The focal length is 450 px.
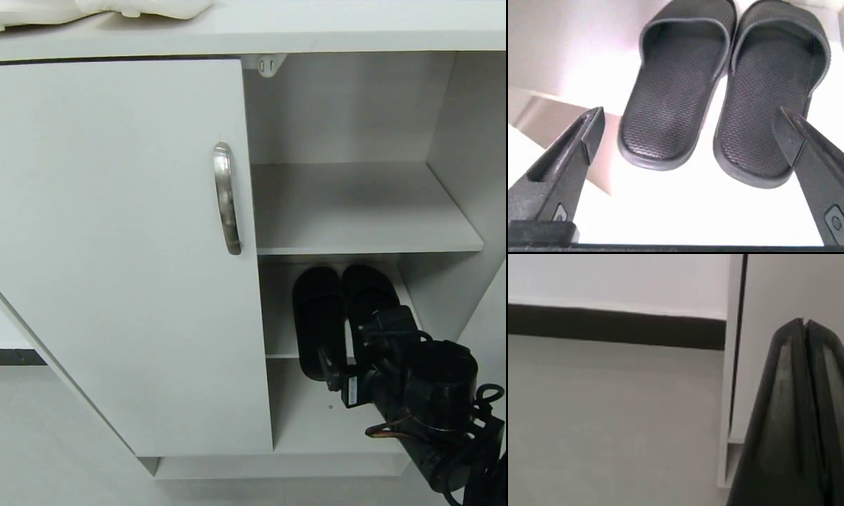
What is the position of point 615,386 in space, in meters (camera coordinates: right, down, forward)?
(-0.092, 0.009, 0.747)

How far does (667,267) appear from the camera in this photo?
676 millimetres

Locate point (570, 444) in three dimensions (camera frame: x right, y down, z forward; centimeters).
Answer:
(-14.7, 9.2, 70.1)

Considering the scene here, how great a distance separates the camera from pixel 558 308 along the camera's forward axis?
2.485 ft

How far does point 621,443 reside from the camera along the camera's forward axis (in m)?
0.696

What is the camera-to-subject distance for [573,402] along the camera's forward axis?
2.413 feet

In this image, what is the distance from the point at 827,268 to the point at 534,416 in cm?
53.2

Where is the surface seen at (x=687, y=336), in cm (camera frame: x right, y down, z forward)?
(2.0, -7.3, 75.8)

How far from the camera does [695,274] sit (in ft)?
2.220

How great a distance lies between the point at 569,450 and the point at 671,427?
14.7 centimetres

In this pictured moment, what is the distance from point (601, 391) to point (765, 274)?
0.456 meters

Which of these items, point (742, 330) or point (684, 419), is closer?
point (742, 330)

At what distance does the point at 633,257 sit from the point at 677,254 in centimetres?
6.5

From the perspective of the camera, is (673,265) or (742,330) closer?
(742,330)

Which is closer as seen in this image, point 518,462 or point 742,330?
point 742,330

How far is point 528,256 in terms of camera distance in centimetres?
69.9

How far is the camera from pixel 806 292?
1.127ft

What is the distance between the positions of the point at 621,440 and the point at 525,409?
15.6 centimetres

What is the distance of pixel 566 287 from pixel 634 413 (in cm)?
22.0

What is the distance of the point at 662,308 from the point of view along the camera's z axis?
28.95 inches

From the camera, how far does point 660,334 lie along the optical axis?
0.763 meters
